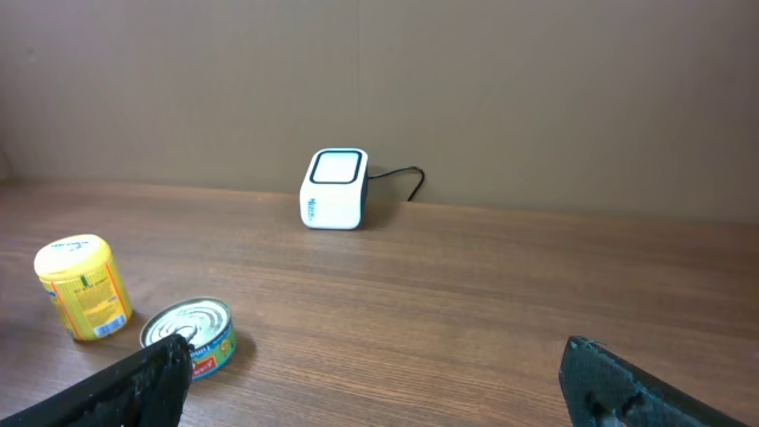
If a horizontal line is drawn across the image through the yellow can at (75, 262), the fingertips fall below it.
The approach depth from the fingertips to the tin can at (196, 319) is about 7.7 inches.
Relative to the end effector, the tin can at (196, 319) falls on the left.
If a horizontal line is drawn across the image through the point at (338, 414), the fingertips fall above it.
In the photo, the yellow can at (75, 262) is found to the left of the gripper.
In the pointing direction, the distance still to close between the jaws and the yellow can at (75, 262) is 8.4 inches.
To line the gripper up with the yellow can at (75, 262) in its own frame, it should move 10.5 inches left and 4.3 inches down.
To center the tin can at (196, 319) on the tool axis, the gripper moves 6.3 inches left and 6.2 inches down.
